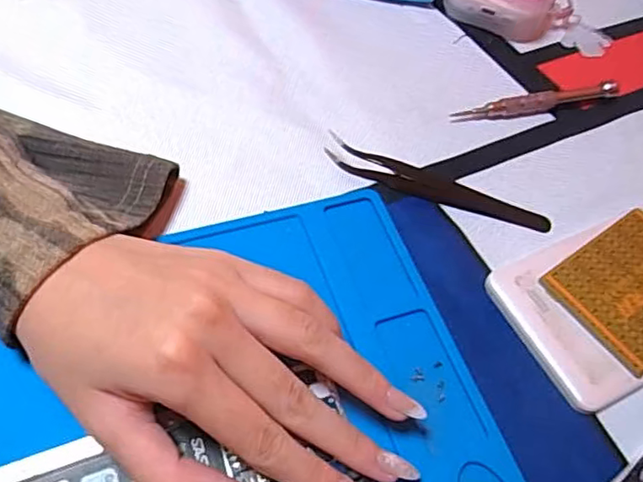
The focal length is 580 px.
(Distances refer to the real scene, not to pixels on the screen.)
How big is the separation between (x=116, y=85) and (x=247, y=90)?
7.2 cm

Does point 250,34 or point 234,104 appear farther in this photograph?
point 250,34

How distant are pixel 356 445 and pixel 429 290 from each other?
0.280 feet

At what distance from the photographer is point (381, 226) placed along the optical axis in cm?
27.9

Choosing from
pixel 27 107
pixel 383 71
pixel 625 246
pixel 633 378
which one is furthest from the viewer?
pixel 383 71

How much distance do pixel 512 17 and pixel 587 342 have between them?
21.4 cm

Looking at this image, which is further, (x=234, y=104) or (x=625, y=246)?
(x=234, y=104)

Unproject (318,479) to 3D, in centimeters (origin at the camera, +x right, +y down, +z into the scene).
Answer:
(-0.1, 8.1, 19.8)

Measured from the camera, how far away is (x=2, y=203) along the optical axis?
0.22m

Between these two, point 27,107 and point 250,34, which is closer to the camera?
point 27,107

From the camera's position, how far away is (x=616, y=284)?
0.868 ft

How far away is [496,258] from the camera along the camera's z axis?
27.8 cm

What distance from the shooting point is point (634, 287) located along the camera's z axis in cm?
26.4

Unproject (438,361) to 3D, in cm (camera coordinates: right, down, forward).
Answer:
(4.9, 5.0, 24.6)

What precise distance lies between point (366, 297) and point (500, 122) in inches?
5.63

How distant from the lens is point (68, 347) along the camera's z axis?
19.6 centimetres

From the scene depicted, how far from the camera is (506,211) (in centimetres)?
29.4

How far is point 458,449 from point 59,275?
16.3 centimetres

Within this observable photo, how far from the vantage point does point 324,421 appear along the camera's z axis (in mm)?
203

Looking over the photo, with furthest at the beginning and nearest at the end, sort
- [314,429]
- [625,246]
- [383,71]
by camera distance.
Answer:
1. [383,71]
2. [625,246]
3. [314,429]

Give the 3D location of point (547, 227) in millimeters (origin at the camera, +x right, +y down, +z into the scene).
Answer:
(113, -7, 293)

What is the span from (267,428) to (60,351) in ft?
0.25

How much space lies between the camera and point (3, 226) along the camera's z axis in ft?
0.70
